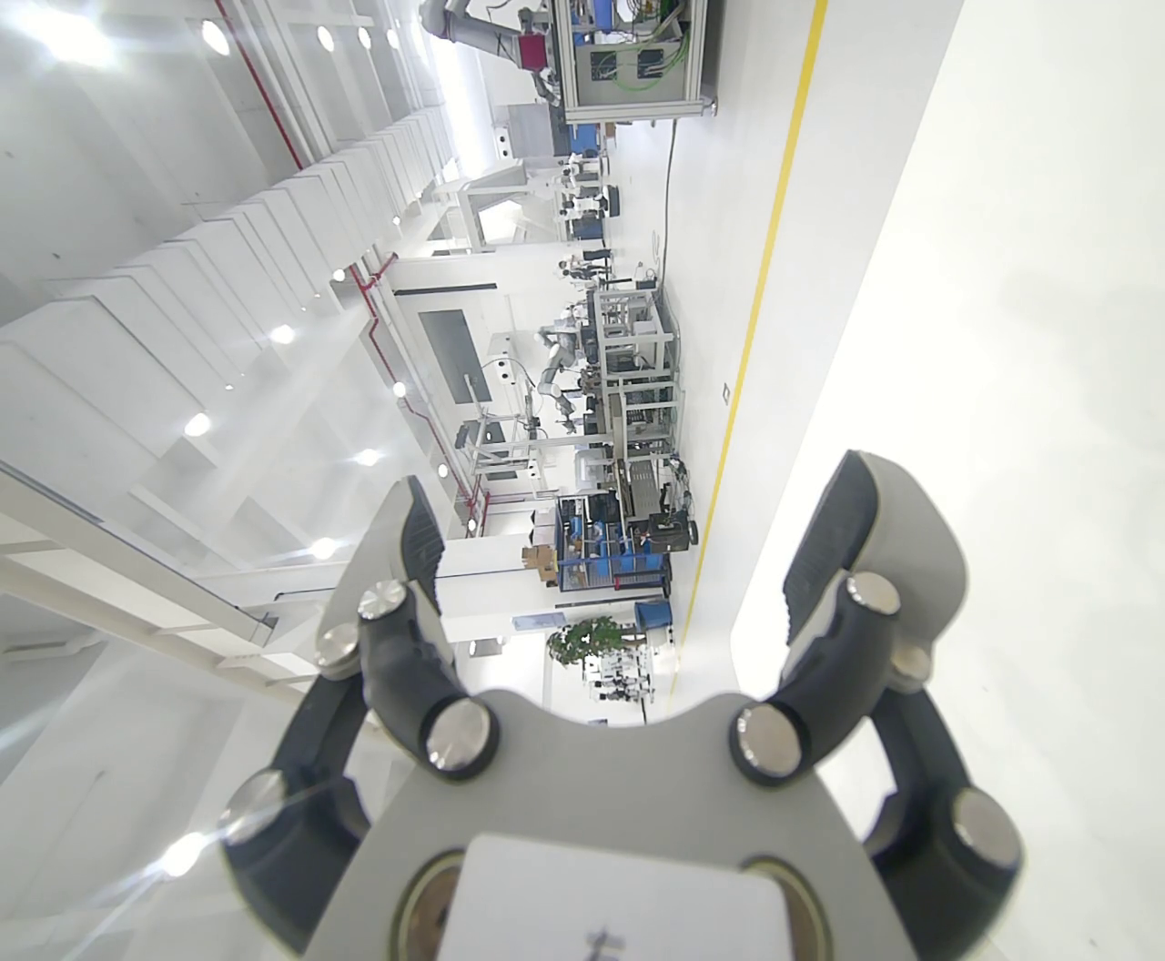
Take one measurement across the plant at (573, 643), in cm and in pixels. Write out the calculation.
Actual span ~ 112.8 cm
Edges: (548, 652), (620, 628)
Span in pixels = sqrt((620 - 548)**2 + (652 - 628)**2) = 76 px
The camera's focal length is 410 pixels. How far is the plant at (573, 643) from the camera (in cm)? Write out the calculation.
Depth = focal length * actual span / span in pixels = 410 * 112.8 / 76 = 608.5 cm
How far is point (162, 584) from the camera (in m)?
3.607
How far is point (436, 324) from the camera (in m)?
6.784
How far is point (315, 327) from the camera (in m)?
5.289
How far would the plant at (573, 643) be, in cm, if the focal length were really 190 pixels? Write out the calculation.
Depth = focal length * actual span / span in pixels = 190 * 112.8 / 76 = 282.0 cm
